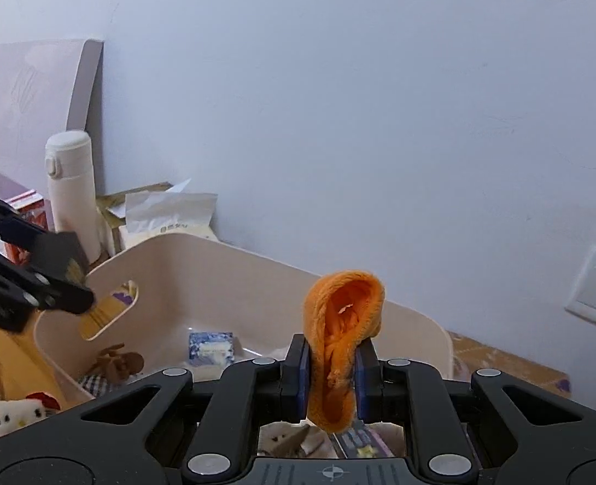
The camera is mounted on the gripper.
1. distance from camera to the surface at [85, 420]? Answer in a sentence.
That's 6.9 cm.
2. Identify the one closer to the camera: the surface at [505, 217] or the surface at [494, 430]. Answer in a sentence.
The surface at [494, 430] sits closer.
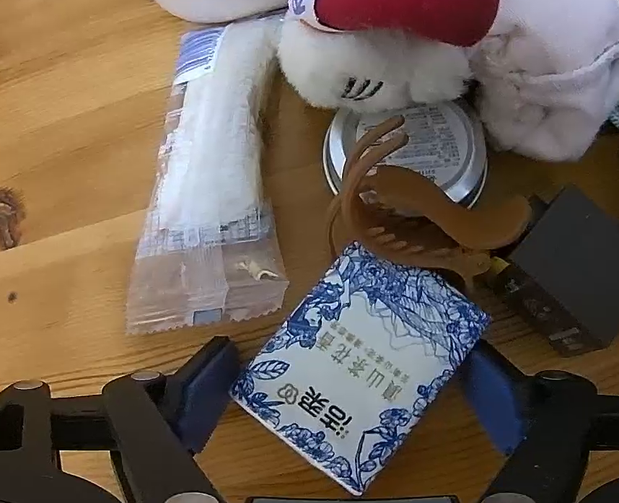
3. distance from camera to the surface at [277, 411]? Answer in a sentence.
That's 13.0 cm.
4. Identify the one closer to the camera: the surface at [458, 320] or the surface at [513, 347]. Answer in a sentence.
The surface at [458, 320] sits closer.
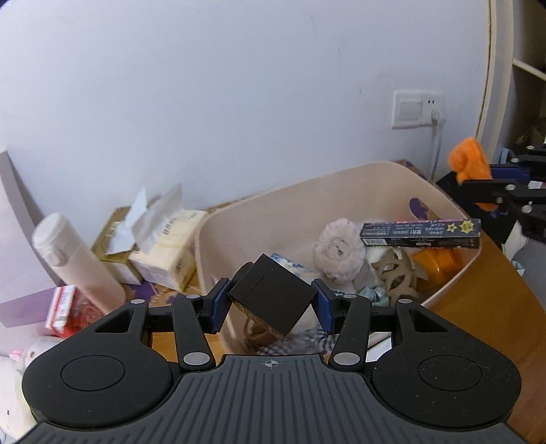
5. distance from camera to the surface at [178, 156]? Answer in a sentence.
That's 41.9 cm.
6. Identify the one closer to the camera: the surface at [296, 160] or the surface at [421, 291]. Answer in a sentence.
The surface at [421, 291] sits closer.
